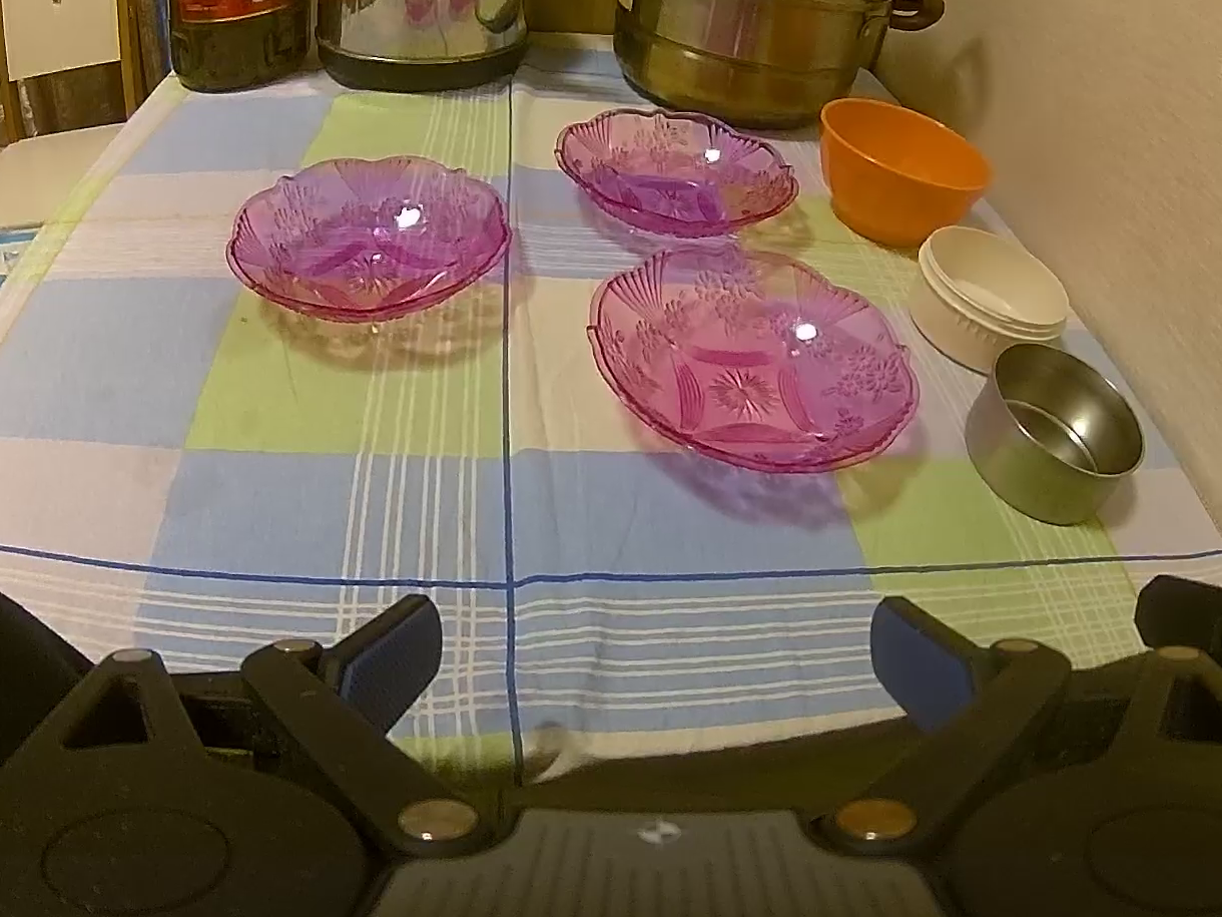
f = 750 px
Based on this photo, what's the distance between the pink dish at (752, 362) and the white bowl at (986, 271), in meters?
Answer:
0.225
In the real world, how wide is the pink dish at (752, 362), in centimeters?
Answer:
18.7
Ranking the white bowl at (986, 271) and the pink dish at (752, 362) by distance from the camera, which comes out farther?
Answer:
white bowl
